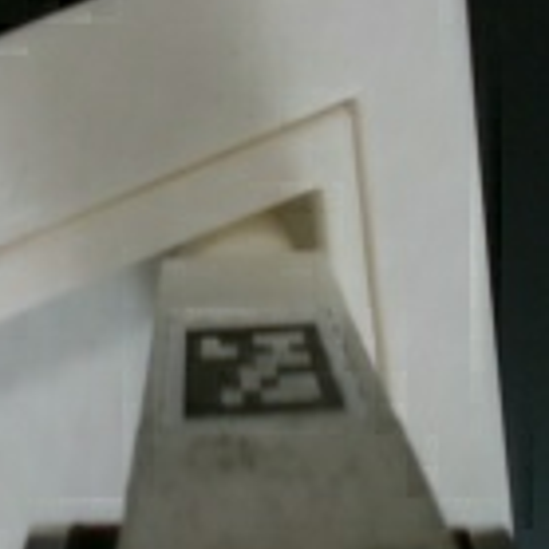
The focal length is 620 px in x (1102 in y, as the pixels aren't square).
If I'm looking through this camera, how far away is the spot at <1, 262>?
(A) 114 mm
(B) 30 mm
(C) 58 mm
(A) 114 mm
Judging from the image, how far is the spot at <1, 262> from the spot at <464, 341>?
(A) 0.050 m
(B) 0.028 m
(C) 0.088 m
(C) 0.088 m
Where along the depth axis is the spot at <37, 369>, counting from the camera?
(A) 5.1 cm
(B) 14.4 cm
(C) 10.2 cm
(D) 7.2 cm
(B) 14.4 cm
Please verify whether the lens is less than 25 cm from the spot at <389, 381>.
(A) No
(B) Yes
(B) Yes
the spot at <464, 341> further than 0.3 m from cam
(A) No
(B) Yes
(A) No
